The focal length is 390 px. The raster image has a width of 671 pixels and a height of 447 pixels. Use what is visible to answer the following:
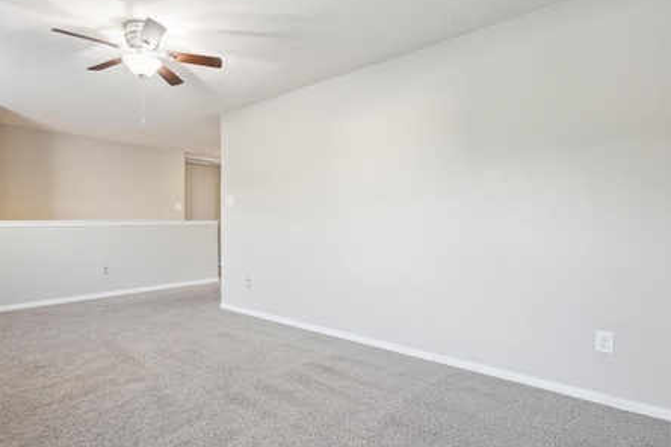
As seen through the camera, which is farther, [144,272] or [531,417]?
[144,272]

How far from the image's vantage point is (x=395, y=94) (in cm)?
343

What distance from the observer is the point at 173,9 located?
2475 millimetres

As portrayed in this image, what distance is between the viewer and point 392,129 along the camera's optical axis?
3441mm

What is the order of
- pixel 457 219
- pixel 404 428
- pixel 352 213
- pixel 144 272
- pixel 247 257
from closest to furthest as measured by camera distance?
pixel 404 428 → pixel 457 219 → pixel 352 213 → pixel 247 257 → pixel 144 272

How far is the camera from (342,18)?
107 inches

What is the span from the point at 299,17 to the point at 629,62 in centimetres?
201

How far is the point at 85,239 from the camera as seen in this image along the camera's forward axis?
5.16 meters

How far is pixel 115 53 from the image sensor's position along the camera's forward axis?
3.08m

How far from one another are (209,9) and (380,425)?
276 centimetres

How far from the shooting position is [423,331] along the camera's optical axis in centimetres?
326

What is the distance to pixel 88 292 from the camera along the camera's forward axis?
5171 millimetres

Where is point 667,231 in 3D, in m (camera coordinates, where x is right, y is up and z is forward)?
(1.81, -0.05, 2.40)

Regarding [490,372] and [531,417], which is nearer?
[531,417]

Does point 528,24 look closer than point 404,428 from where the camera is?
No

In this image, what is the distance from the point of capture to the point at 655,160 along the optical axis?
244 cm

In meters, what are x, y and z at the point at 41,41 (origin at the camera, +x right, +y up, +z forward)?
(-2.28, 1.41, 2.76)

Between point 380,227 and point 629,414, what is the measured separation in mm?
1989

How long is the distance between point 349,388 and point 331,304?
4.27ft

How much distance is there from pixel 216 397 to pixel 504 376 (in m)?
1.98

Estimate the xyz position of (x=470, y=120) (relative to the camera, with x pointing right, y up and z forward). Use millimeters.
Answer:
(975, 768, 3040)

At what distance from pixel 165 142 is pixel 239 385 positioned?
5.35m

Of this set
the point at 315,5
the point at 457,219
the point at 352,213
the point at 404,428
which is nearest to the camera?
the point at 404,428
